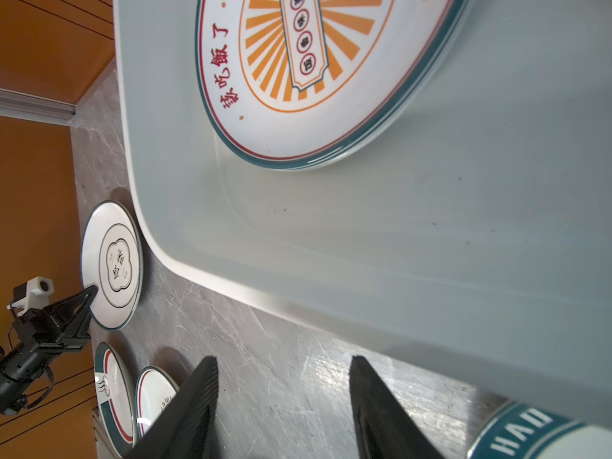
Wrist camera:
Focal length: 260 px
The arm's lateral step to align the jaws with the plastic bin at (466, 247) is 101 mm to the right.
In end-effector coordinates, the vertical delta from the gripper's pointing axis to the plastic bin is 13 mm up.
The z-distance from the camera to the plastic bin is 139 mm.
